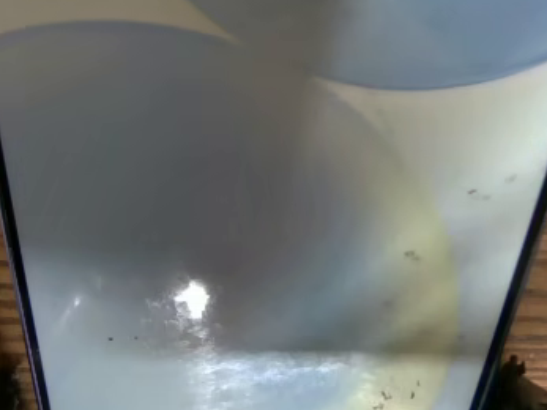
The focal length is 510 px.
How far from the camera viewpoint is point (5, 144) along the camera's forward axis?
6.4 centimetres

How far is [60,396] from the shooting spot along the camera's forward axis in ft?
0.271

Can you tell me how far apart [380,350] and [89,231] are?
0.049 m

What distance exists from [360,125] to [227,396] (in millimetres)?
50

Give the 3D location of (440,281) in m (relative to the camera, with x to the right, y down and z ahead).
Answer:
(0.025, 0.011, 0.078)

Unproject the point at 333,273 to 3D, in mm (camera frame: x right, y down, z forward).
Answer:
(9, 10, 76)

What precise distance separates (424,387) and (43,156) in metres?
0.070

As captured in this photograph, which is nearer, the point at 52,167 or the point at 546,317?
the point at 52,167

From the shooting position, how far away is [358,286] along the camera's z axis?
0.255ft

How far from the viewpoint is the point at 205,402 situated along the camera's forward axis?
8.6cm

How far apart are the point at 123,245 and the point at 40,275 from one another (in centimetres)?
1.4

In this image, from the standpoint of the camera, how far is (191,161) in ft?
0.222

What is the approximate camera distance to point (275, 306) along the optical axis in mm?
78

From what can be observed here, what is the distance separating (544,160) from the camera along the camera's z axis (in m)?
0.071

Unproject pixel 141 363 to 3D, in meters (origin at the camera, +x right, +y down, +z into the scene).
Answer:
(-0.022, 0.026, 0.081)

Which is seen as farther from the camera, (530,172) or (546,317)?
(546,317)

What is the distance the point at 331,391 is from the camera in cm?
8.6

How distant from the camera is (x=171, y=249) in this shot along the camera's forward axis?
0.239 ft

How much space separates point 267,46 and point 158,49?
0.013 m

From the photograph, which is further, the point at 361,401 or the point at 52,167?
the point at 361,401

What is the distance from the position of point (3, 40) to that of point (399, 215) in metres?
0.056
